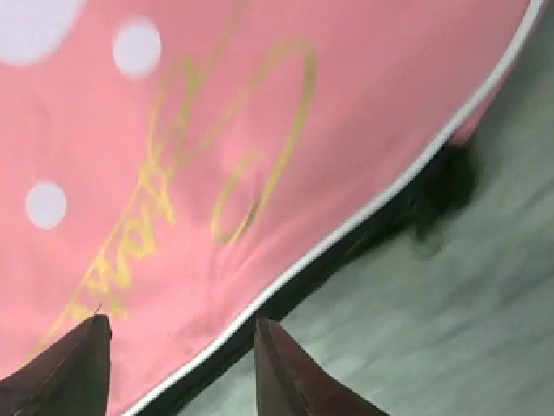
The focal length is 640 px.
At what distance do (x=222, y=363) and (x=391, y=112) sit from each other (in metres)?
0.112

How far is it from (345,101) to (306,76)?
0.57 inches

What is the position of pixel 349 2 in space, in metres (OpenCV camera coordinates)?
(0.021, -0.062, 0.200)

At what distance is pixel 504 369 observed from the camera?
217 mm

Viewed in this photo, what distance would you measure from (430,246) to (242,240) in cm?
6.4

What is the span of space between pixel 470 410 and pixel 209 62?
0.146 m

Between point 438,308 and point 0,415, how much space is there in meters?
0.167

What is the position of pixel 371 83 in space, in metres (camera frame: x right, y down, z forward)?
(0.028, -0.037, 0.199)

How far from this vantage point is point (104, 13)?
8.73 inches

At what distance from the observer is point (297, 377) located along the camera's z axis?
105mm

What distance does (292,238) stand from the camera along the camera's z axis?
0.680 feet

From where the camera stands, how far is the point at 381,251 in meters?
0.227

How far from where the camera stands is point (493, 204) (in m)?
0.218

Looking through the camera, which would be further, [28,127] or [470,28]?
[28,127]

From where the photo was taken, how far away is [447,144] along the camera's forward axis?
22.1 centimetres

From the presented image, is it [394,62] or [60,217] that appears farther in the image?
[60,217]

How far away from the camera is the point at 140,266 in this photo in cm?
22.0

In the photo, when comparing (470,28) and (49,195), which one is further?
(49,195)

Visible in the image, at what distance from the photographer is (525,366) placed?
216mm

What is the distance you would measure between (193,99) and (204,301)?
0.068 m

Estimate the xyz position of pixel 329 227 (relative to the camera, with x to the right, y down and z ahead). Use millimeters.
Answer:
(16, 6, 205)
